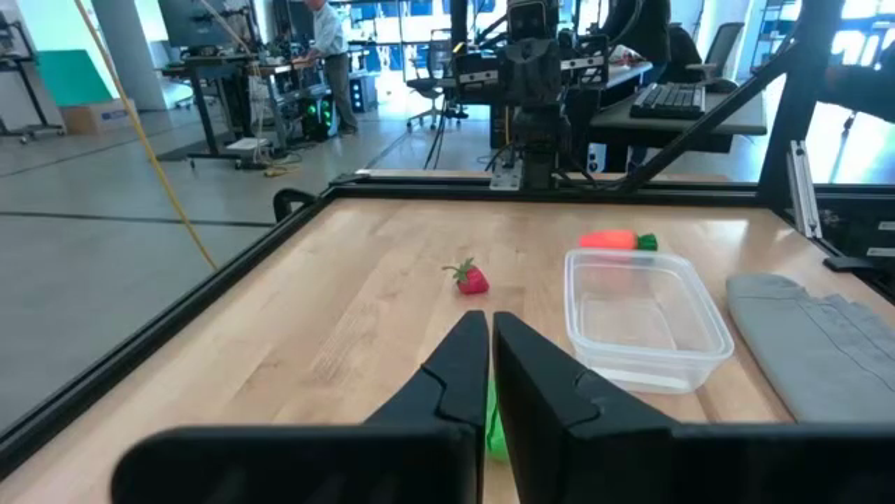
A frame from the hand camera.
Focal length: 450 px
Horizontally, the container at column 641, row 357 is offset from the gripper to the right.
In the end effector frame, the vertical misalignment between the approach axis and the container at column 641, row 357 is 12.9 centimeters down.
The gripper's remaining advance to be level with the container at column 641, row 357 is 19.1 centimeters.
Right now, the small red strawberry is 39.7 centimeters from the gripper tips.
